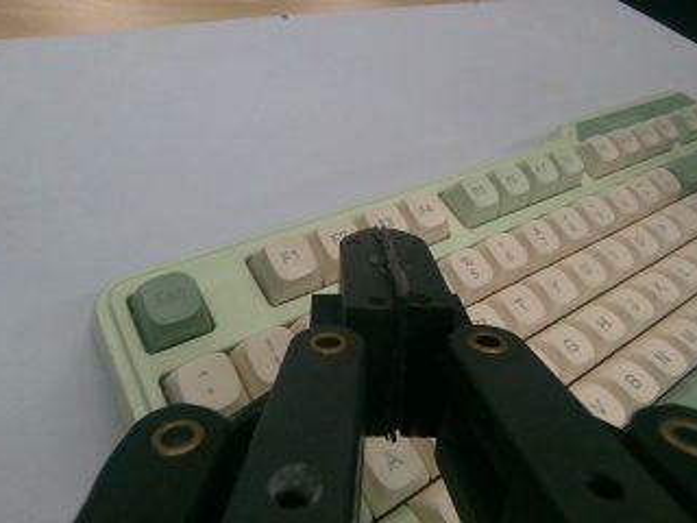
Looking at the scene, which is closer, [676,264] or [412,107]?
[676,264]

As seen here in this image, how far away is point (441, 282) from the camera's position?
0.083m

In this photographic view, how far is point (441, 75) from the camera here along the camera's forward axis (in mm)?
329

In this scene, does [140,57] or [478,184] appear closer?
[478,184]

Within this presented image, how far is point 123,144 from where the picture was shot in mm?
220

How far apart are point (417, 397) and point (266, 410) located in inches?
1.21

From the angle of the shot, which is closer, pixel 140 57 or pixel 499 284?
pixel 499 284

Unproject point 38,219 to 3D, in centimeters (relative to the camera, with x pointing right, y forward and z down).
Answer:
(-12.4, 18.3, -1.7)

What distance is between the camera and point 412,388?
0.079 meters

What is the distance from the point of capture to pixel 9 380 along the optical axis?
142 millimetres

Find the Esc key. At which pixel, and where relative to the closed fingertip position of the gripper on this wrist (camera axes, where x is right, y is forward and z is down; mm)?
(170, 308), offset (-53, 14, 11)

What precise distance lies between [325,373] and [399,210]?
0.375 feet

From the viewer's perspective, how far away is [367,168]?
0.805ft

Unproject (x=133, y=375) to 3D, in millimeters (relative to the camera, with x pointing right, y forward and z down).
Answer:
(-57, 123, 30)

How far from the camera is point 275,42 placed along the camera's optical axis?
0.312 metres

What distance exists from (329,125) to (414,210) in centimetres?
11.4

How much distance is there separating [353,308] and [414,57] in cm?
30.5

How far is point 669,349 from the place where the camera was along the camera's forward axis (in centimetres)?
16.5
